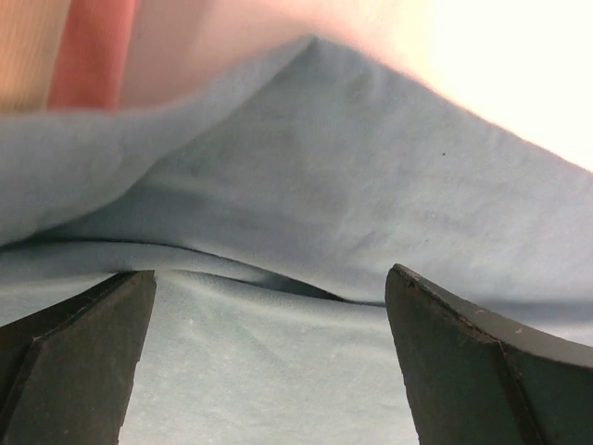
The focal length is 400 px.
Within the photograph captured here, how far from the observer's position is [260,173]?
5.71 inches

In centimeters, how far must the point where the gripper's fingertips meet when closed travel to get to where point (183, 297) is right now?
3.5

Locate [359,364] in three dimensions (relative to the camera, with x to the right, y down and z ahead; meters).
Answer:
(0.032, 0.073, 0.209)

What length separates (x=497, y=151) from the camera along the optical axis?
0.608 feet

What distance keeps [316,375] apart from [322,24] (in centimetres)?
15.8

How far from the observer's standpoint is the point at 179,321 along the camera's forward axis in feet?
0.53

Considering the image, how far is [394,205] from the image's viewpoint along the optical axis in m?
0.17

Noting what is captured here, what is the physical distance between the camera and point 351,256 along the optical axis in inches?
6.98

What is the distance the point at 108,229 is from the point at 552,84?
196 mm

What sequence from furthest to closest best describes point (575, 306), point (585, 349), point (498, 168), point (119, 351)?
1. point (575, 306)
2. point (498, 168)
3. point (119, 351)
4. point (585, 349)

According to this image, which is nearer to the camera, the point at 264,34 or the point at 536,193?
the point at 264,34

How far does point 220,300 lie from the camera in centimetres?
16.2

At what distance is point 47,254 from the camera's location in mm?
122

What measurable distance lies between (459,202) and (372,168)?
0.169 ft

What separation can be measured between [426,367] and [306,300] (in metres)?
0.07

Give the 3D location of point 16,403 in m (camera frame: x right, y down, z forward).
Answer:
(-0.050, 0.032, 0.067)

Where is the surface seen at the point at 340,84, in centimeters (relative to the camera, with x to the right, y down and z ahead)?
(1.5, -4.8, 14.2)

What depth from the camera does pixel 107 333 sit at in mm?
105

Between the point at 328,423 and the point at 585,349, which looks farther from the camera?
the point at 328,423

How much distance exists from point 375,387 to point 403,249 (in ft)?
0.28

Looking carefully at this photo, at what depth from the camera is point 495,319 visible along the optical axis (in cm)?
9.7

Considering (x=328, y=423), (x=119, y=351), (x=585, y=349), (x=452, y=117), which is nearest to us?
(x=585, y=349)

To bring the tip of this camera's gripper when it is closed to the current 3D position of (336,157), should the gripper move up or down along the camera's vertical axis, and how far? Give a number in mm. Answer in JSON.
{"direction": "up", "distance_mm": 44}

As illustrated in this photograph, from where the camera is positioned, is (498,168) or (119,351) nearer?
(119,351)

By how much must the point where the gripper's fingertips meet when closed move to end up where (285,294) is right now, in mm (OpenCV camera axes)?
(7, 12, 24)

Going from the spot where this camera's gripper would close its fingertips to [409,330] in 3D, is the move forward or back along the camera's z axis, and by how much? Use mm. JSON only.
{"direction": "back", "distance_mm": 24}

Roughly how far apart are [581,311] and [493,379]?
232mm
